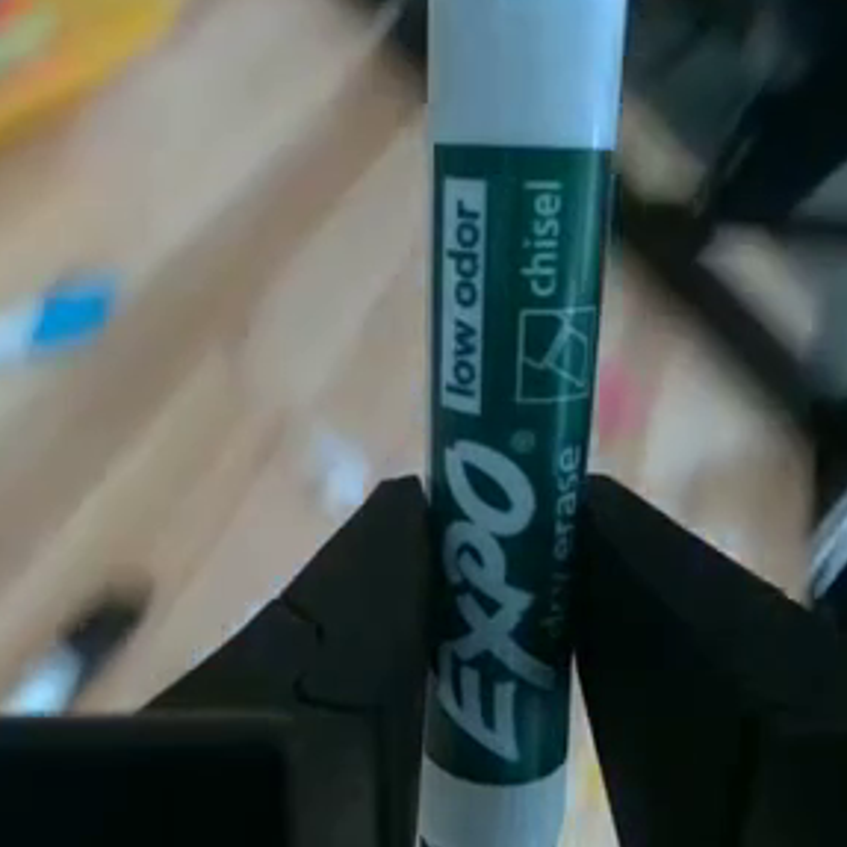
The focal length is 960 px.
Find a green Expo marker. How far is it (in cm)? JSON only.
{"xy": [523, 13], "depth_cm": 8.1}
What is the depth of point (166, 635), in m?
0.313
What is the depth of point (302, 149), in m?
0.487
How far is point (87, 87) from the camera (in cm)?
36.5
